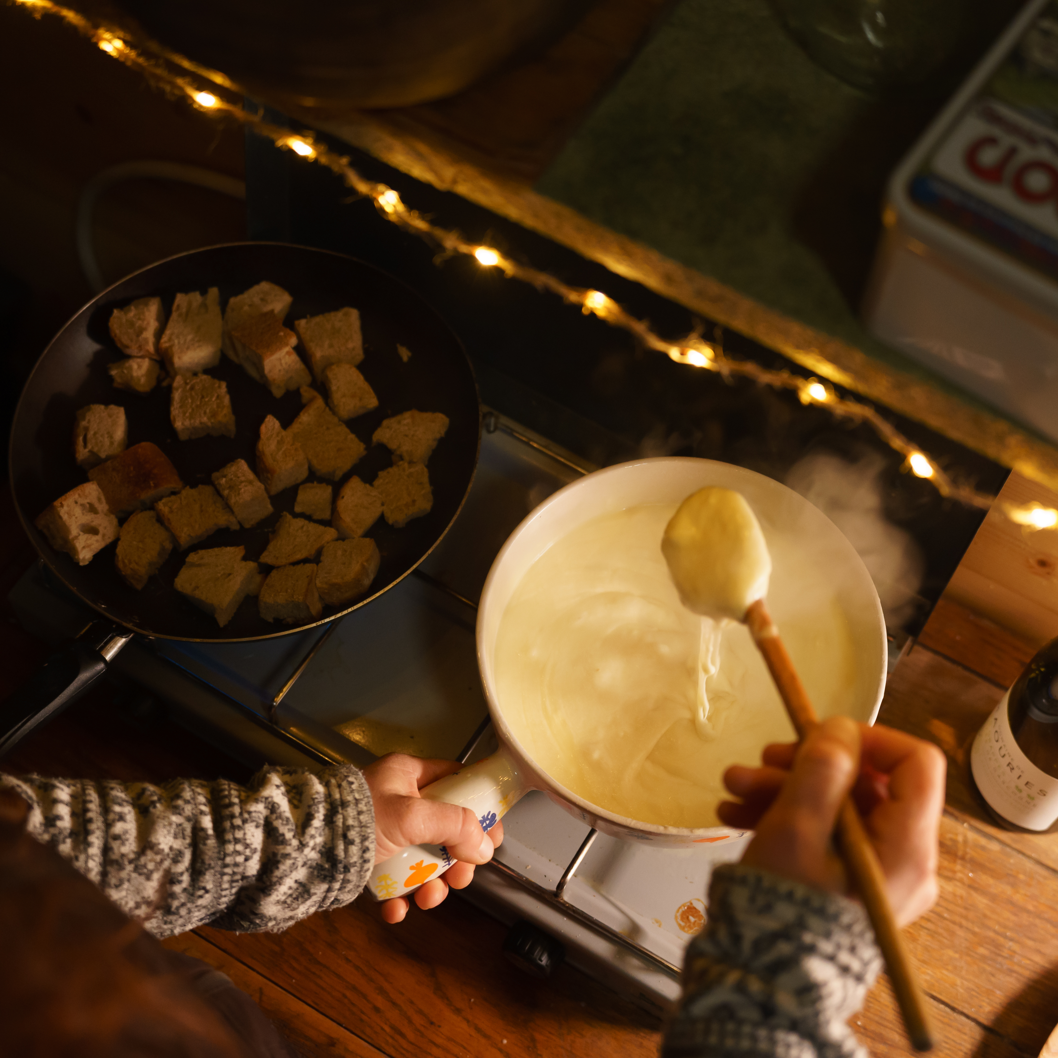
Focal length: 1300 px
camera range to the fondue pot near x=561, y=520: 692 millimetres
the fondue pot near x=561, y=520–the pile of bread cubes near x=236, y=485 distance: 209 millimetres
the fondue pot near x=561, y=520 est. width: 197 millimetres
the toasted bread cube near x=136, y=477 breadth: 35 millimetres
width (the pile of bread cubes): 211 millimetres
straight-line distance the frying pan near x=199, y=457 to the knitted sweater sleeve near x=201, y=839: 252 millimetres
